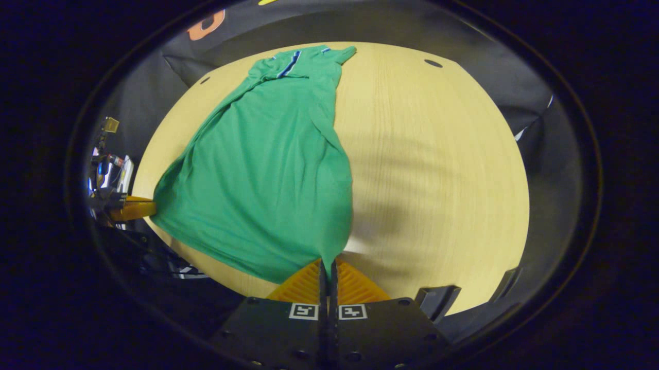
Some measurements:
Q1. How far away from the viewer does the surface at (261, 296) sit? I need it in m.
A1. roughly 0.146m

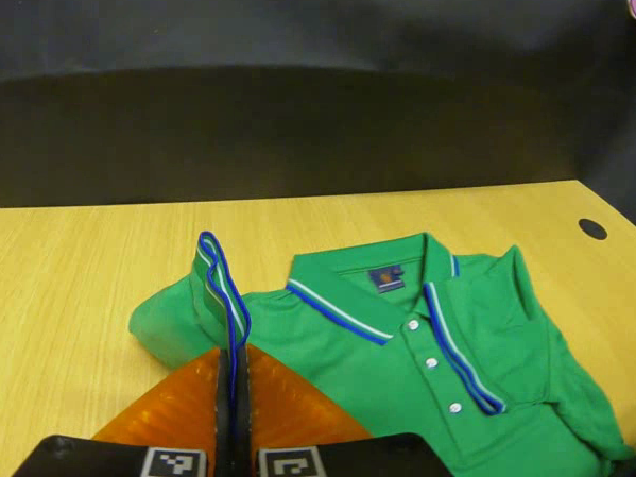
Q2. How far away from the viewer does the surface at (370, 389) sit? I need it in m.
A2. roughly 0.226m

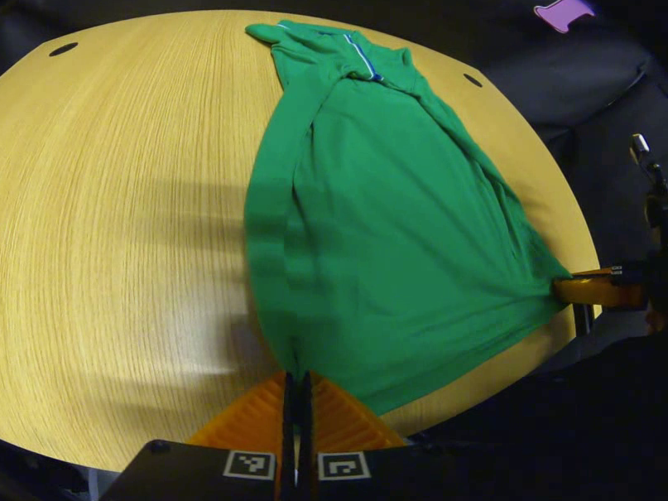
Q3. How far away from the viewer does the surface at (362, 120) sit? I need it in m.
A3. roughly 0.243m

